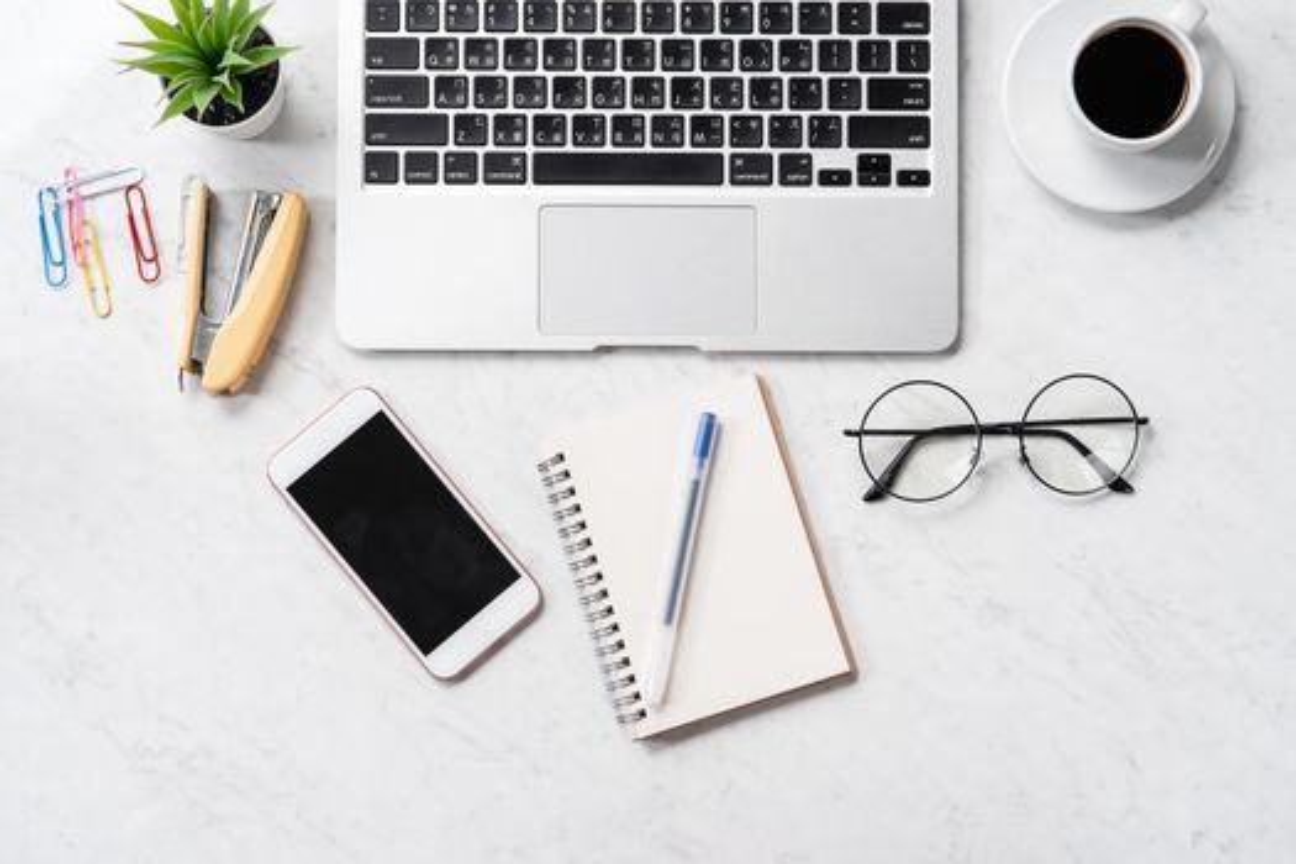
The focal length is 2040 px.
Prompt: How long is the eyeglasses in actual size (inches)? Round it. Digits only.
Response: 6

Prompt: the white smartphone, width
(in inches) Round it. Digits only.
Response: 3

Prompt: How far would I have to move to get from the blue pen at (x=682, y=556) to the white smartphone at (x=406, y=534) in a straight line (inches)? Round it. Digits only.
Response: 5

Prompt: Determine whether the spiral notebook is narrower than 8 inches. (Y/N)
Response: Y

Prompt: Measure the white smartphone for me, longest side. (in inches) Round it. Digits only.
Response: 6

